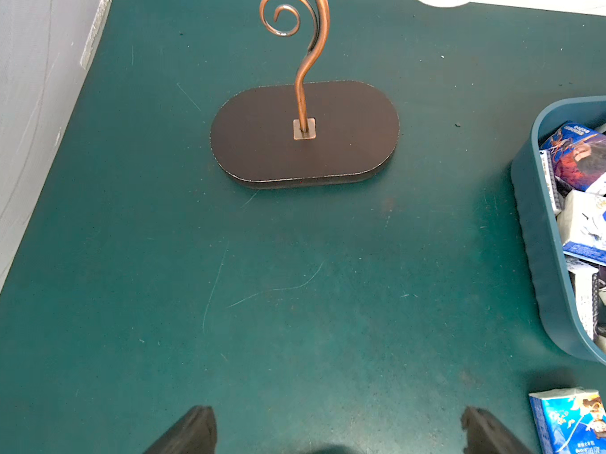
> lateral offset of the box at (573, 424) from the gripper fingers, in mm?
198 millimetres right
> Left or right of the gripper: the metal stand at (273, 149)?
left
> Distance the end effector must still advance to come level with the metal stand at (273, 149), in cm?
around 29.0 centimetres
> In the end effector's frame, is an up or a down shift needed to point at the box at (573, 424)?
down
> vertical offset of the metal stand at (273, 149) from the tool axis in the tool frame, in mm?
38 millimetres up
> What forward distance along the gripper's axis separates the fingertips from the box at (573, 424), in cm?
around 10.3 centimetres
